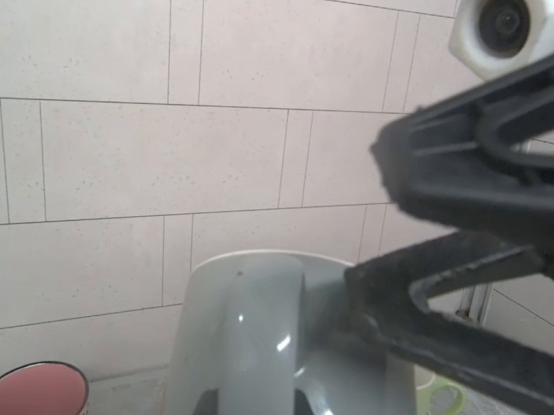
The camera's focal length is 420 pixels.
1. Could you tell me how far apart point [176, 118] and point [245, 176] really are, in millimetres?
116 millimetres.
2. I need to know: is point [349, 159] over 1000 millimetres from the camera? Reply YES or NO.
NO.
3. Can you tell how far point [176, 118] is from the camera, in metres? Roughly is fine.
0.49 metres.
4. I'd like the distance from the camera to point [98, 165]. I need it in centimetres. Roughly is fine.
47 centimetres.
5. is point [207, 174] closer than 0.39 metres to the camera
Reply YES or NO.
NO.
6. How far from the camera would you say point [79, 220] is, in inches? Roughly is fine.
19 inches.
